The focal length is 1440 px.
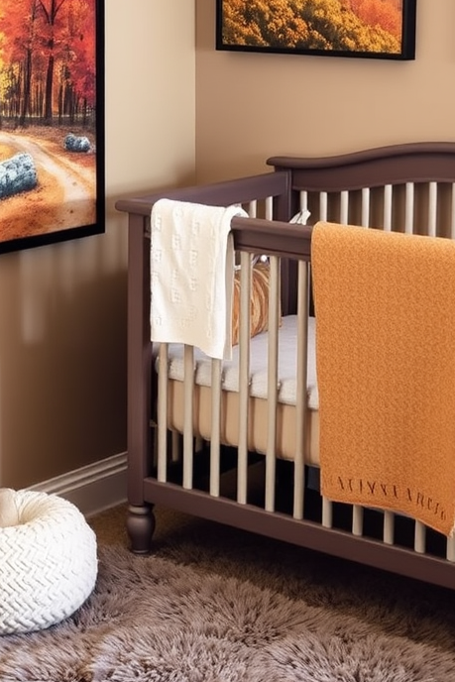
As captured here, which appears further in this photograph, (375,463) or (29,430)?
(29,430)

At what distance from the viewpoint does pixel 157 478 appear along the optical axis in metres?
3.18

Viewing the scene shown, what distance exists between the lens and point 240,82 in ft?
11.6

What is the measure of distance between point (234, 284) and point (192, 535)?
66cm

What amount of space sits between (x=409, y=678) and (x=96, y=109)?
145cm

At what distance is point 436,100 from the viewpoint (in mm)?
3208

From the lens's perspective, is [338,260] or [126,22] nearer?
[338,260]

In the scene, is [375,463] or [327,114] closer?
[375,463]

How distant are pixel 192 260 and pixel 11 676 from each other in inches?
34.4

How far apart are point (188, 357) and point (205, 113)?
872 mm

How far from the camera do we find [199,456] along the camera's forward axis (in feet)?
11.2

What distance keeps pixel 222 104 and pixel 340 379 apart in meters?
1.10

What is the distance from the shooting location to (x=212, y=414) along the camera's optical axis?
3012 millimetres

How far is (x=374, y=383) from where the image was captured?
2710 mm

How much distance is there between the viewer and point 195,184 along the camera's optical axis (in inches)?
146

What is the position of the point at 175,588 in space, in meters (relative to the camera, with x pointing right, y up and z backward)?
(-0.10, -0.50, -3.01)

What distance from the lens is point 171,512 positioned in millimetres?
3486

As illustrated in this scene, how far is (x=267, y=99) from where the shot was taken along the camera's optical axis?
138 inches

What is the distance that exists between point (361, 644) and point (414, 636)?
0.43 ft

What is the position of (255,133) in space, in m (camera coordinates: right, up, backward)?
(0.07, 0.52, -3.55)

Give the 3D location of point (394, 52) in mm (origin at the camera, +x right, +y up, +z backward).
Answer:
(380, 657, -3227)
